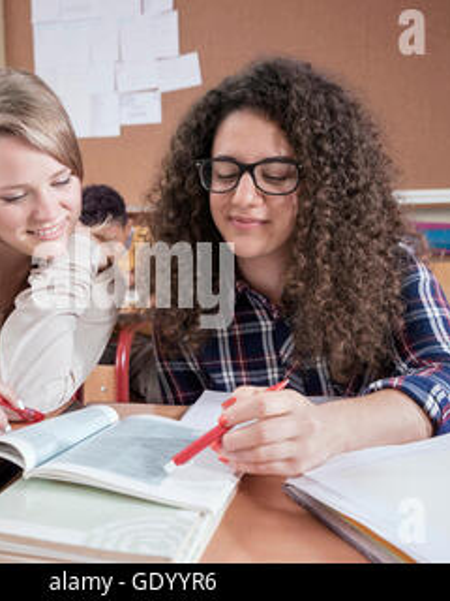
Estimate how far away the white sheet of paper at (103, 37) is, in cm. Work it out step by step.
Opposite edges: (103, 18), (103, 62)
Real size ~ 28.0 cm
Size in pixels = 62 - 18 = 44 px
Focal length ~ 620 px
Depth = focal length * real size / size in pixels = 620 * 28.0 / 44 = 394.5 cm
